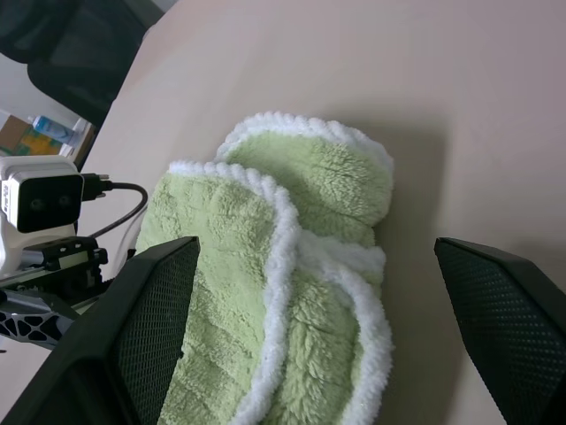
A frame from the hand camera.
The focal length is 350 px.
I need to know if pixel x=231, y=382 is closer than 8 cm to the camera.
No.

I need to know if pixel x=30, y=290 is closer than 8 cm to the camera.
No.

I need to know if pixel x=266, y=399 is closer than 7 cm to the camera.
No.

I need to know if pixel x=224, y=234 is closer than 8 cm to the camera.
No.

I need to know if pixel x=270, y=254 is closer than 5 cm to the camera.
No.

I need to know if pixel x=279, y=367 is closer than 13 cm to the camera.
Yes.

